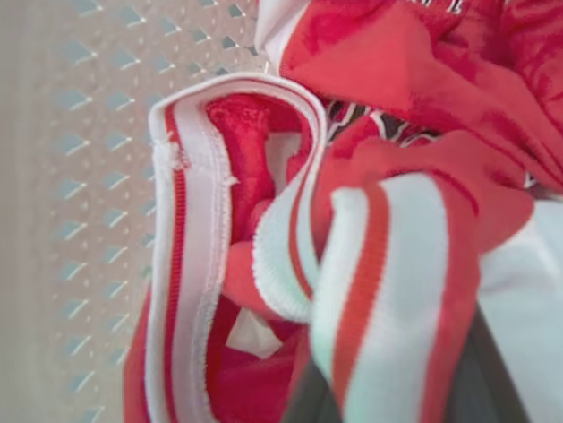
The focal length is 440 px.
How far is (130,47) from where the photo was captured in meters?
0.136

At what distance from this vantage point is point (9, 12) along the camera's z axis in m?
0.107

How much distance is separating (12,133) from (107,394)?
85 mm

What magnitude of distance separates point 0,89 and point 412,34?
97mm

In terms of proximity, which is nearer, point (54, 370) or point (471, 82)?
point (471, 82)

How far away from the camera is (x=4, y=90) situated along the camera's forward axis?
11.1 cm

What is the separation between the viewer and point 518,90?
0.363ft

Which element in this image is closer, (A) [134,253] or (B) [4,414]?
(B) [4,414]

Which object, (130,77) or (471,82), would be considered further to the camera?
(130,77)

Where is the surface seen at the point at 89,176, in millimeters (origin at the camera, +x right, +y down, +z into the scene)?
(-52, -10, 137)

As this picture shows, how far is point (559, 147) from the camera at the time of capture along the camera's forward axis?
0.357ft

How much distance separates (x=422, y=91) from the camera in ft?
0.360

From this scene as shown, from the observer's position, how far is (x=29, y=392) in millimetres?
135

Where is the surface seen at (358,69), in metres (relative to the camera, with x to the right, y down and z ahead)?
(0.021, -0.039, 0.119)

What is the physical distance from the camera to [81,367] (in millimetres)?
147

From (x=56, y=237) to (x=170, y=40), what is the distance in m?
0.066

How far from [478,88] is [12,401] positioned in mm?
150

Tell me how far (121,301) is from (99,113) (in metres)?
0.060

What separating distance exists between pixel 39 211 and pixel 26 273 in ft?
0.054

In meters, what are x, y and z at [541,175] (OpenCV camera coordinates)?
(0.073, -0.010, 0.112)

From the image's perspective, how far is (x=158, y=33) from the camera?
142 mm
